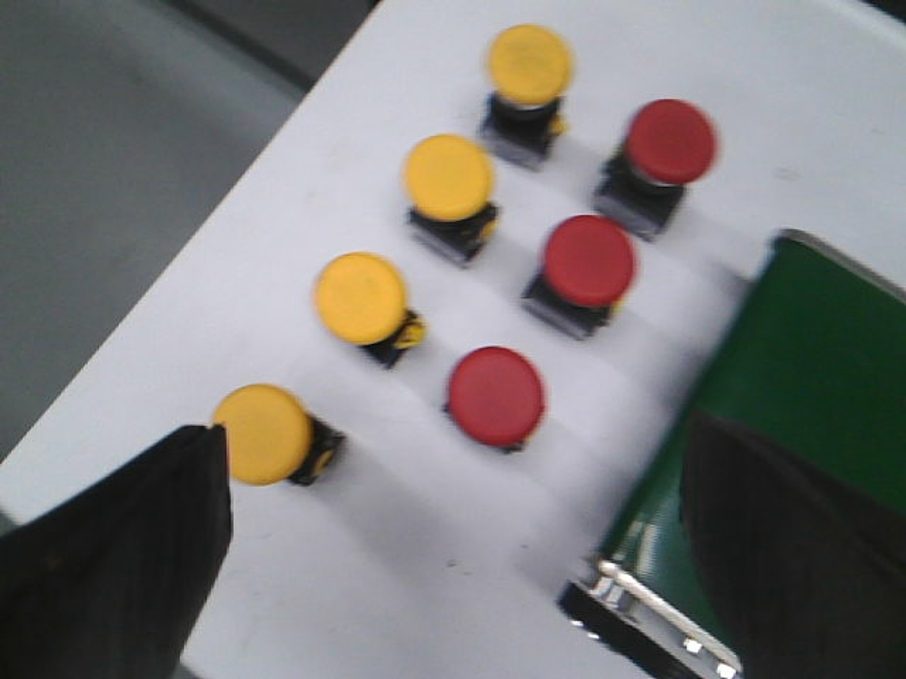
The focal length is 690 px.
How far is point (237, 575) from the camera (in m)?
0.321
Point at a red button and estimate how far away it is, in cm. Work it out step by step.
Position in the image: (496, 388)
Endpoints: (496, 347), (496, 446)
Size in the image = 446 - 347 = 99 px
Actual size ≈ 3.8 cm
Distance from the camera = focal length · actual size / size in the image = 690 · 3.8 / 99 = 26.5 cm
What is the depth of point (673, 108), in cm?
29.2
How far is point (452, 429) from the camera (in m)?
0.336
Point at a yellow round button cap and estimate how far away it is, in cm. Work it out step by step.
Position in the image: (360, 289)
Endpoints: (360, 252), (360, 344)
Size in the image = 344 - 252 = 92 px
Actual size ≈ 3.7 cm
Distance from the camera = focal length · actual size / size in the image = 690 · 3.7 / 92 = 27.8 cm
